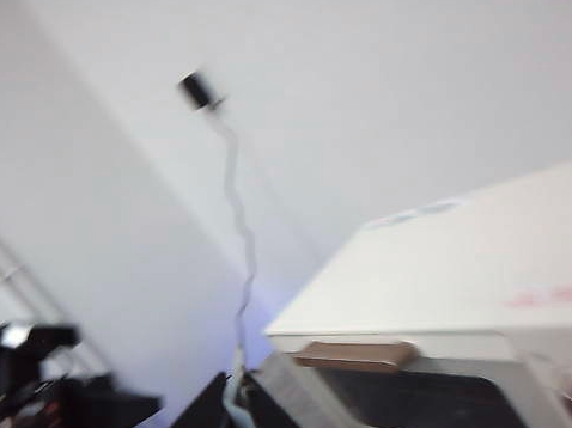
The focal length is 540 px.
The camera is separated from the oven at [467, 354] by 14.0 inches.
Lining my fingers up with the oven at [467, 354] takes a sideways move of 6.0 inches to the right.
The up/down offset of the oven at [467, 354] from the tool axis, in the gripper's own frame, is 4.0 inches down.
